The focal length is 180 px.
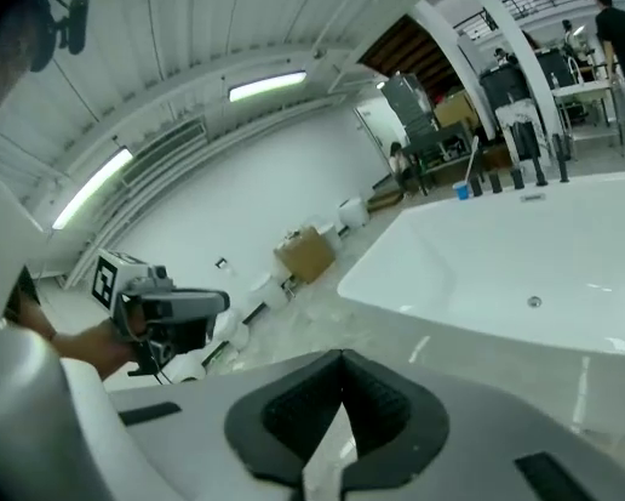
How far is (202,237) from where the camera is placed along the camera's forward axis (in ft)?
9.090

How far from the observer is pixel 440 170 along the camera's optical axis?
2429 millimetres

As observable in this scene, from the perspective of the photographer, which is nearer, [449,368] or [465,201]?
[449,368]

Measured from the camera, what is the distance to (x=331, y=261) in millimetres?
2776

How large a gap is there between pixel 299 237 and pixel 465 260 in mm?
2086

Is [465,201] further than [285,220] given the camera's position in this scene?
No

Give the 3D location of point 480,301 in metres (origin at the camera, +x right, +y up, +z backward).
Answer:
(0.846, -0.257, -0.675)

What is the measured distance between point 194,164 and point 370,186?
3.505 m

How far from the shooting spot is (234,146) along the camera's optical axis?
9.314 ft

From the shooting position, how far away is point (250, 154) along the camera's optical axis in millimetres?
3010

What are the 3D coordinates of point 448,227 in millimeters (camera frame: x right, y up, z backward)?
(722, 133, -811)

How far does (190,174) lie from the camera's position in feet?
8.444

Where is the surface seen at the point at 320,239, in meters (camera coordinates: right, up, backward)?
(0.112, 0.160, -2.669)

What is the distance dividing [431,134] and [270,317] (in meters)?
3.450

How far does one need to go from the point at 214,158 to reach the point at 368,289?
10.289 feet

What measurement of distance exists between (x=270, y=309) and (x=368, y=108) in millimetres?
5306

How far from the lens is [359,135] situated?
3.922 meters

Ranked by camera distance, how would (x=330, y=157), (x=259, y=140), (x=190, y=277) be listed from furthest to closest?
(x=330, y=157)
(x=259, y=140)
(x=190, y=277)

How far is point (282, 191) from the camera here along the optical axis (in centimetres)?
326.1

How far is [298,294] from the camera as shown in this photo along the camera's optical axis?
2656mm

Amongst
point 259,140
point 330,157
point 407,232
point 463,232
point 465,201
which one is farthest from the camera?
point 330,157

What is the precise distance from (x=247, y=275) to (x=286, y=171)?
1.979 meters

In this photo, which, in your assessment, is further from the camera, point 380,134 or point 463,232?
point 380,134
